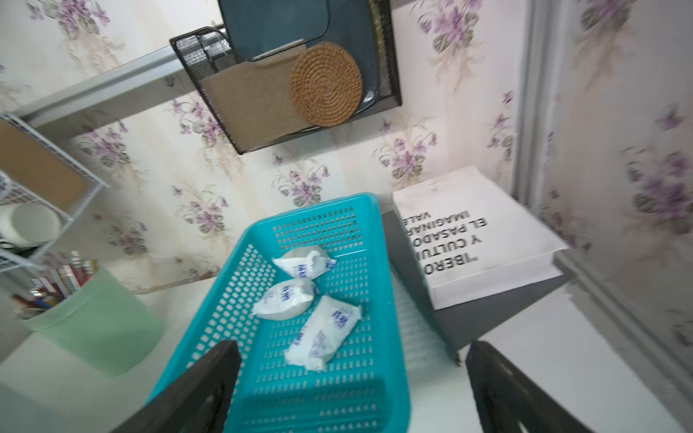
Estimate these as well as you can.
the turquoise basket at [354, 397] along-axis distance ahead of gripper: 4 inches
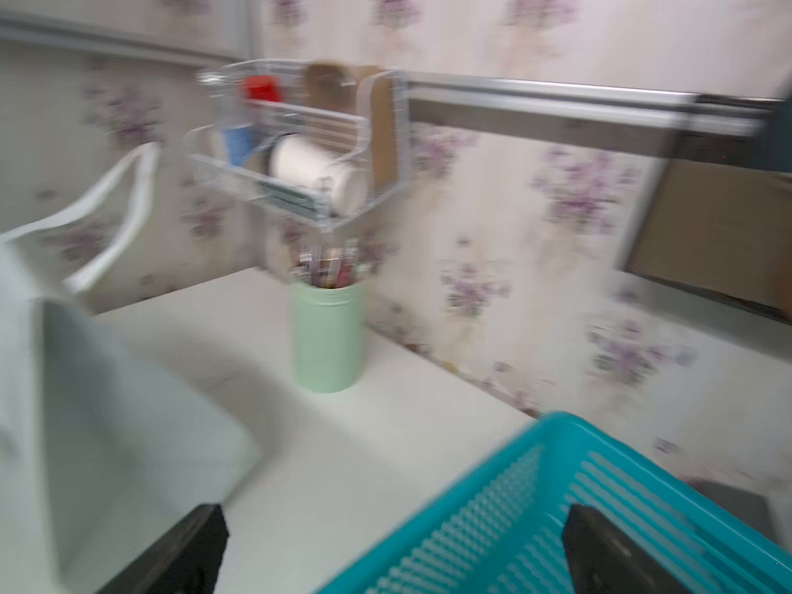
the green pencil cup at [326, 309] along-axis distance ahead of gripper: 14 inches
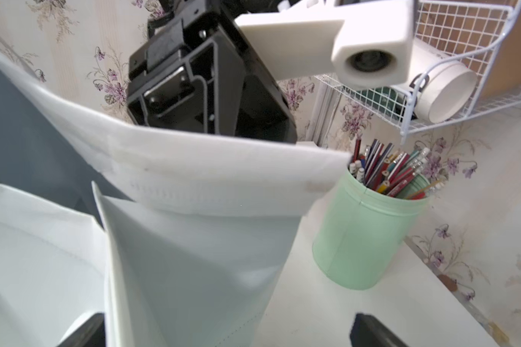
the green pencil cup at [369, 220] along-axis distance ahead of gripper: 8 inches
